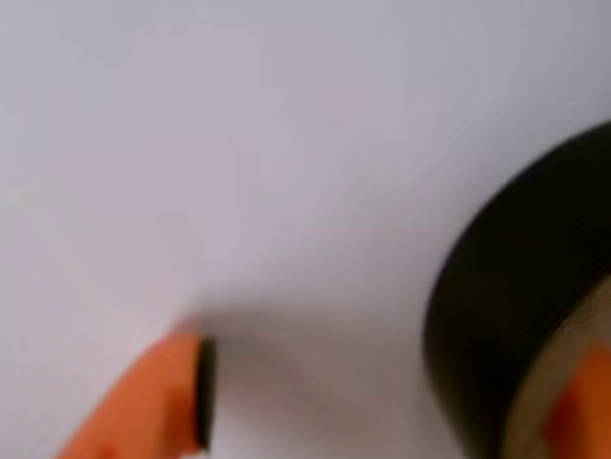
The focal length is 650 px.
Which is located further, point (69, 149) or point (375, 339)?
point (375, 339)

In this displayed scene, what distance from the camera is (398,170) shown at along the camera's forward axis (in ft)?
0.354

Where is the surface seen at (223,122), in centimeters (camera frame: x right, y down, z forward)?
(-1.3, -1.7, 10.0)

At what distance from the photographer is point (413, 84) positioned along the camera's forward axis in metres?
0.103

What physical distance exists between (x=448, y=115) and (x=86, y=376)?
0.075 m

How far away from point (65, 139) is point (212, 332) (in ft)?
0.132

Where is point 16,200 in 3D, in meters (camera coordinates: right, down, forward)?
(-0.045, -0.004, 0.099)

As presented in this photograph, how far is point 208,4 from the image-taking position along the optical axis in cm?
9.4

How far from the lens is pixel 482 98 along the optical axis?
0.106 m

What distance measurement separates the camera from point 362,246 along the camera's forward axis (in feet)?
0.366

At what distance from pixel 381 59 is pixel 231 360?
0.057m

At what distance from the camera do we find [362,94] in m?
0.102

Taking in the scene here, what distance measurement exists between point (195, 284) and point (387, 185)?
3.6cm

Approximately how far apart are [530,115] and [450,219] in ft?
0.071

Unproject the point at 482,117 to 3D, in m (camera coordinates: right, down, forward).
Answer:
(0.029, -0.019, 0.107)

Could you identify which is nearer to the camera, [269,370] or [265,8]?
[265,8]

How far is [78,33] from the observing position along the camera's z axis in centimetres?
9.2

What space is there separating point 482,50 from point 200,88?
4.5cm

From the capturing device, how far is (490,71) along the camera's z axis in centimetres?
10.5

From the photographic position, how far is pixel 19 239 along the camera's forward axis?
3.98 inches
